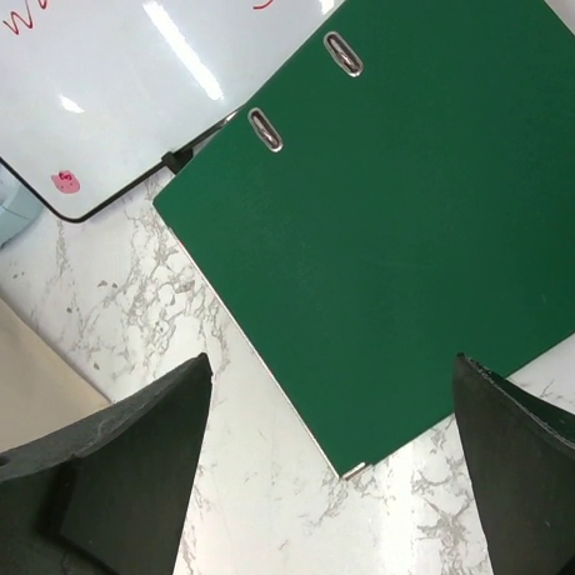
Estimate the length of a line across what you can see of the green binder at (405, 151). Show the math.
True size ≈ 27.8 cm
Opposite edges: (321, 28), (542, 351)
Size in pixels = √((542 - 321)² + (351 - 28)²) = 391 px
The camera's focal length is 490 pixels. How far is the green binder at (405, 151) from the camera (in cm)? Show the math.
Distance = focal length × true size / size in pixels = 490 × 27.8 / 391 = 34.8 cm
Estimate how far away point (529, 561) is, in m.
0.09
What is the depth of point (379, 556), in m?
0.36
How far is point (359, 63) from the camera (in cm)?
34.8
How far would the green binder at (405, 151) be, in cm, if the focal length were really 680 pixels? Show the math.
Distance = focal length × true size / size in pixels = 680 × 27.8 / 391 = 48.3 cm
